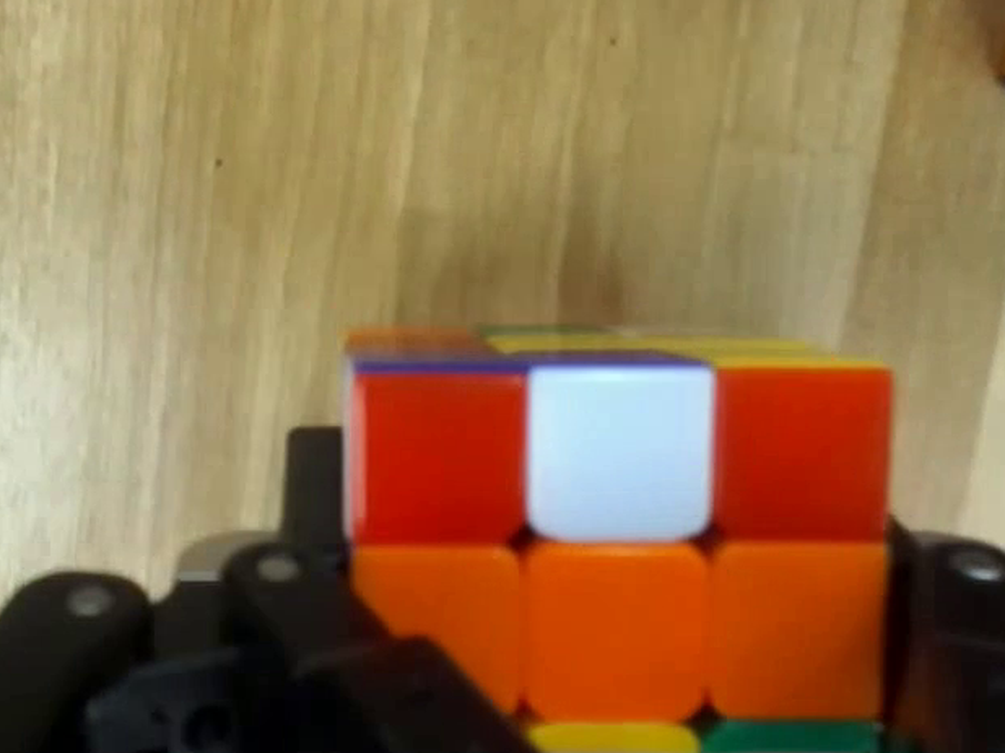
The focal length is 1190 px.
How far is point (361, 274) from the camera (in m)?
0.20
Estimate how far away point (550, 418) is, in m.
0.12
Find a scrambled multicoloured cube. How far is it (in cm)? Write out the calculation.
Pixel: (615, 480)
Edge pixels: (351, 538), (886, 548)
Apparent size = sqrt((886 - 351)**2 + (548 - 538)**2) = 535 px
True size ~ 5.9 cm
Distance = focal length * true size / apparent size = 1190 * 5.9 / 535 = 13.1 cm
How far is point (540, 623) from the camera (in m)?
0.12
